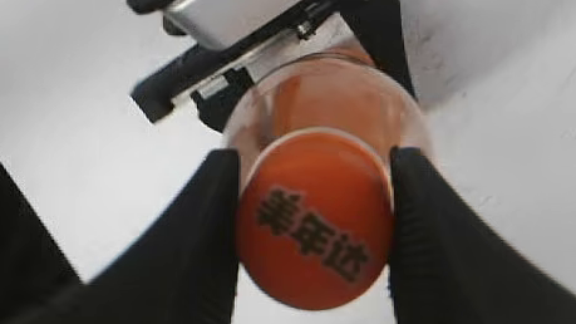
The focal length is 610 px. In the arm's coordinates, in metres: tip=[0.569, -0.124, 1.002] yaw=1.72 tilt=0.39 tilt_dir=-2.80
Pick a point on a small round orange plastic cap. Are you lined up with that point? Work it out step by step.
Small round orange plastic cap: at (314, 227)
Spot straight below the gripper: (317, 202)
Offset right in the image: about 0.000 m
Offset up in the image: about 0.001 m
Image right, in the arm's axes = (cos(yaw), sin(yaw)) = (cos(1.72), sin(1.72)) = (-0.149, 0.989)
Image up, in the arm's axes = (-sin(yaw), cos(yaw)) = (-0.989, -0.149)
Move = offset right * image right + offset up * image up = 0.000 * (-0.149, 0.989) + 0.001 * (-0.989, -0.149) = (-0.001, 0.000) m
Target = tip + move = (0.569, -0.124) + (-0.001, 0.000) = (0.568, -0.124) m
Distance to move = sqrt((-0.001)^2 + 0.000^2) = 0.001 m
Lined up (within 0.02 m)? 0.001 < 0.02, so yes
